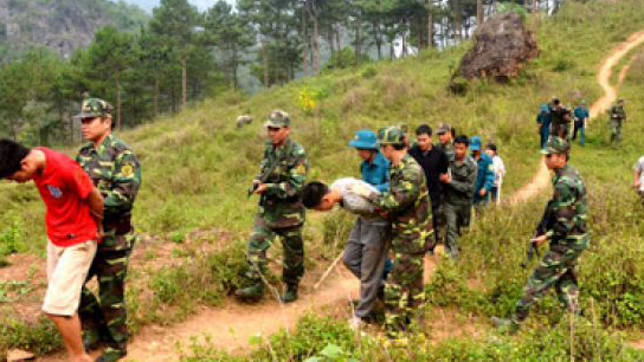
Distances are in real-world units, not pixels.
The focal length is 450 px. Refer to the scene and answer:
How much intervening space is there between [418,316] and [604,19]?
30.5 m

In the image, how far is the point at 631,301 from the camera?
4.75 m

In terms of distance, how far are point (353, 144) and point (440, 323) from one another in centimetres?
210

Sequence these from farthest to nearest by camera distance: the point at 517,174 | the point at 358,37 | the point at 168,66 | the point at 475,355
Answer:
1. the point at 358,37
2. the point at 168,66
3. the point at 517,174
4. the point at 475,355

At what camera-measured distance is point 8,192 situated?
13.8 meters

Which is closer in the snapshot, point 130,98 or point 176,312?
point 176,312

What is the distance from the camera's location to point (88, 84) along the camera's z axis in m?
30.6

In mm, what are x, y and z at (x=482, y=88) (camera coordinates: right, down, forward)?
(6381, -3700, 17785)

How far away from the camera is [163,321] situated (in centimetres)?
458

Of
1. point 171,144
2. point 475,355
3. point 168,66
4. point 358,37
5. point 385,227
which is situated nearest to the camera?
point 475,355

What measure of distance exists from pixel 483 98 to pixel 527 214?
1061cm

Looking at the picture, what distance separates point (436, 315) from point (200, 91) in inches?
1661

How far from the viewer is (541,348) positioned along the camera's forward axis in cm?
381

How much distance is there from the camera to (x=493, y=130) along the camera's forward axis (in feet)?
44.4

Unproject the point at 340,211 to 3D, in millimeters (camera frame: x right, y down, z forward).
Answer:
(306, 499, 7526)

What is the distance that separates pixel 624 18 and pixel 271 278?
30.3m

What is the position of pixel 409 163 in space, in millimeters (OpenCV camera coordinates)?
(773, -154, 3999)

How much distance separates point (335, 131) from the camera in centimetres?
1530

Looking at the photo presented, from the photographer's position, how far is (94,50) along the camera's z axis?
30321 mm

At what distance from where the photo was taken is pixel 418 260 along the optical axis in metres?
4.18

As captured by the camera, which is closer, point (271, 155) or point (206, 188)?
point (271, 155)

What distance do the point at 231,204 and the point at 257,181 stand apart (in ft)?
21.3

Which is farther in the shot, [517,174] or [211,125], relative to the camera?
[211,125]
